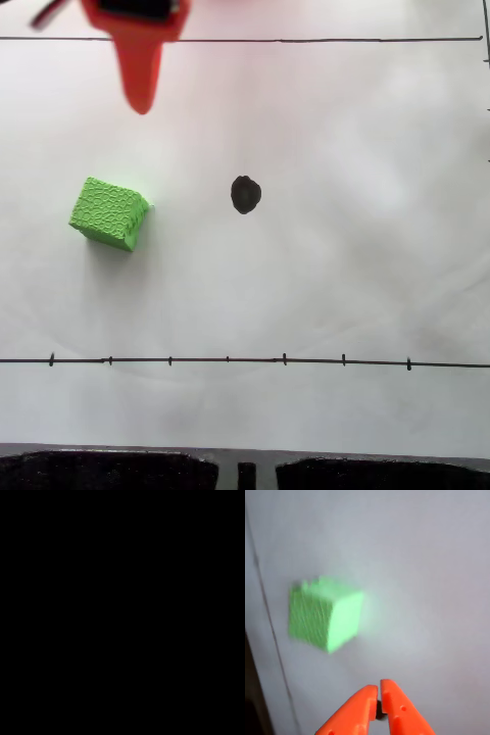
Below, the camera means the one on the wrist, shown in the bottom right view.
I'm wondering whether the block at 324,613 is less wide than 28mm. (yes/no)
no
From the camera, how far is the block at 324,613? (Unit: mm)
The camera is 95mm from the block at 324,613.
